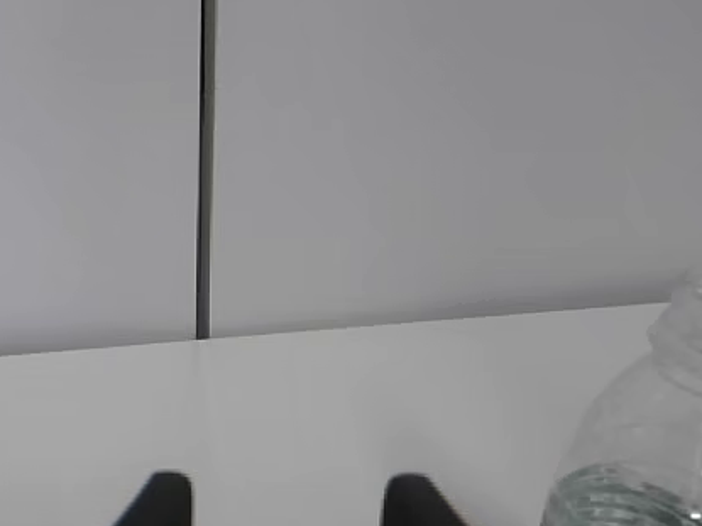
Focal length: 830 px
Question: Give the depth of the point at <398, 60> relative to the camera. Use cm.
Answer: 47.5 centimetres

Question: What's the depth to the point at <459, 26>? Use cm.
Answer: 48.0 centimetres

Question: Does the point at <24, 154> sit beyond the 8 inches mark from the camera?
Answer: yes

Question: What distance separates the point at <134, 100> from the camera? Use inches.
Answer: 17.2 inches

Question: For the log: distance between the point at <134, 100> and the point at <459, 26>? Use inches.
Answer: 7.3 inches

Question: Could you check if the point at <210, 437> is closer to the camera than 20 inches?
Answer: yes

